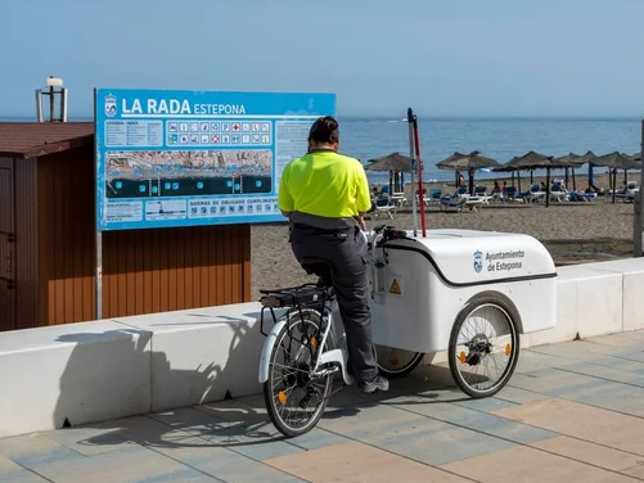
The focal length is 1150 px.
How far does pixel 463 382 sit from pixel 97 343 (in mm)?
2273

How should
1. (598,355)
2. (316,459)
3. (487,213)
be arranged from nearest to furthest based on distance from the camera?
(316,459) → (598,355) → (487,213)

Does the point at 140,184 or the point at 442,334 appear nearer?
the point at 442,334

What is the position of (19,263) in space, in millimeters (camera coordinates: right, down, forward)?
(-2415, 180, 9241)

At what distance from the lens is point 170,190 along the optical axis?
353 inches

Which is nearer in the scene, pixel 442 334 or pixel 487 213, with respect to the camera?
pixel 442 334

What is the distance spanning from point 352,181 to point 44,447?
7.38ft

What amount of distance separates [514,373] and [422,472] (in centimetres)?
243

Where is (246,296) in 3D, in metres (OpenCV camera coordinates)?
(-0.66, 0.47, 9.97)

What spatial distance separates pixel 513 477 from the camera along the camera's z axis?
5.78 m

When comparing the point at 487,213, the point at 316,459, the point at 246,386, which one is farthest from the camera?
the point at 487,213

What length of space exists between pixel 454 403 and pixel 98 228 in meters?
3.06

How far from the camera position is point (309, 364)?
21.5 feet

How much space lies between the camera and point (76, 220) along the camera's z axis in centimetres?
902

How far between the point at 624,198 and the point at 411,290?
137 feet

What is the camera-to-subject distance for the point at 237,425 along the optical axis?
6.72 metres

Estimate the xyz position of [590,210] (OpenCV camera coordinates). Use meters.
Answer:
(9.35, -1.10, 39.78)

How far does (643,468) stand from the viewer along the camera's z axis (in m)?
5.91

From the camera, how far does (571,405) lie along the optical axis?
722cm

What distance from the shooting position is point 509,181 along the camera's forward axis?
68513mm

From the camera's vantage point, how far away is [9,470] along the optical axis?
228 inches

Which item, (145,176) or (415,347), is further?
(145,176)

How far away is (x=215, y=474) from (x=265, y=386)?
629 millimetres
